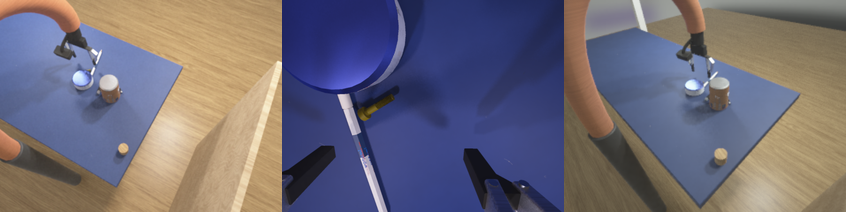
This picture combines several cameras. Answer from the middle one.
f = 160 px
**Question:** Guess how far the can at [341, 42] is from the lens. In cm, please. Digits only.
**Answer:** 9.2

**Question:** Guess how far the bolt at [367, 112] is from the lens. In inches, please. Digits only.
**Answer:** 5.2

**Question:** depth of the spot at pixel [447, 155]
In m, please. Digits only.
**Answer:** 0.148

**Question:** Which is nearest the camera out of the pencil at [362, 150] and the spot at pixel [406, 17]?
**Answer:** spot at pixel [406, 17]

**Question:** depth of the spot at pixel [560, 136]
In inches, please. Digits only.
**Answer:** 5.4

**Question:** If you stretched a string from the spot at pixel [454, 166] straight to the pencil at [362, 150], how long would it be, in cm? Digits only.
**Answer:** 8.9

